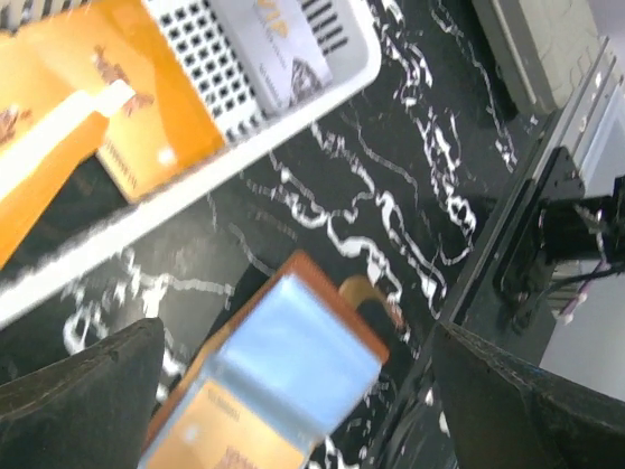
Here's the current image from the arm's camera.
### Sliding a ruler held flat across the picture from its top edge downward, which of the orange-gold card @ <221, 461> or the whitish VIP card @ <267, 27> does the ruler reach first?
(A) the whitish VIP card
(B) the orange-gold card
A

### Sorting the orange-gold card @ <221, 461> and the whitish VIP card @ <267, 27> by pixel row counted from the top, largest first, which ends up first in the list: the orange-gold card @ <221, 461> or the whitish VIP card @ <267, 27>?
(A) the orange-gold card
(B) the whitish VIP card
A

### If the gripper swept sideways toward the orange-gold card @ <221, 461>, which of its sides, left or right, would the gripper reach first, as seen from the camera?
(A) right
(B) left
A

